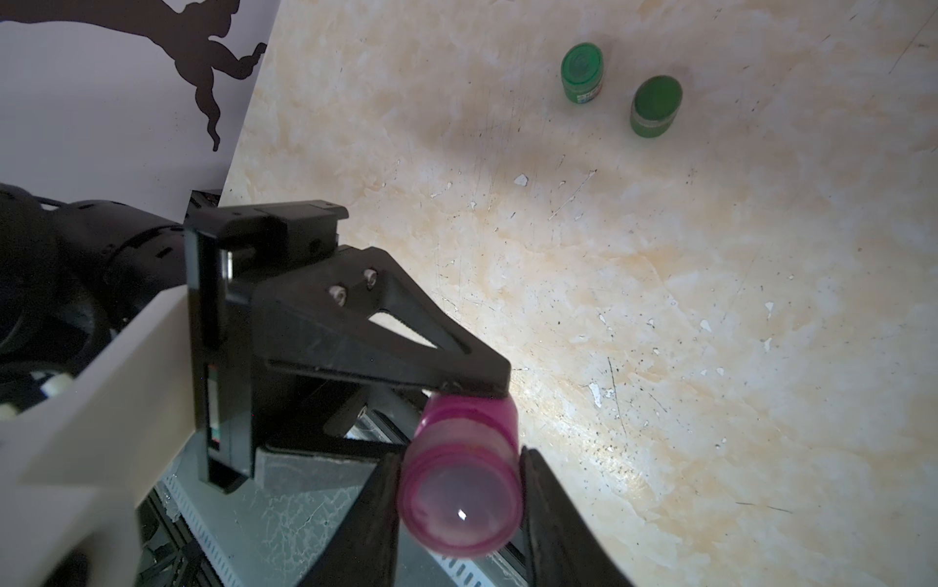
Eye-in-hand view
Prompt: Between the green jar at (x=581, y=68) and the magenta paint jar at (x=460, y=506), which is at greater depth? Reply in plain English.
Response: Looking at the green jar at (x=581, y=68) and the magenta paint jar at (x=460, y=506), the one further back is the green jar.

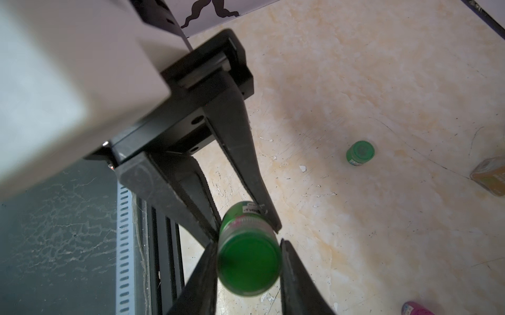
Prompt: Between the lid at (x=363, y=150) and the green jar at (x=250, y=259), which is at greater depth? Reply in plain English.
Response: Looking at the lid at (x=363, y=150) and the green jar at (x=250, y=259), the one further back is the lid.

